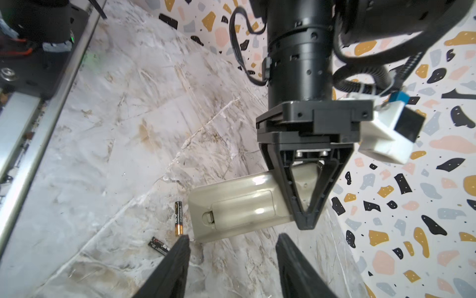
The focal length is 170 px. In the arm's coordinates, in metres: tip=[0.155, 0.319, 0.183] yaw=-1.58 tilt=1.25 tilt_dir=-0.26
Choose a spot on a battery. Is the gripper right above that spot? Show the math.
Battery: pixel (179, 213)
Where the gripper would land: (146, 271)
Offset right in the image ≈ 0.023 m
Offset up in the image ≈ 0.066 m
Image right, in the arm's axes = (cos(yaw), sin(yaw)) = (cos(-1.58), sin(-1.58)) = (-0.009, -1.000)
Image up, in the arm's axes = (-sin(yaw), cos(yaw)) = (1.000, -0.009)
Move = offset right × image right + offset up × image up = 0.023 × (-0.009, -1.000) + 0.066 × (1.000, -0.009) = (0.066, -0.024) m
New position = tip + move = (0.155, 0.319) + (0.066, -0.024) = (0.221, 0.295) m
Length of the move = √(0.066² + (-0.024)²) = 0.070 m
Lined up (within 0.02 m)? 0.070 ≥ 0.02, so no
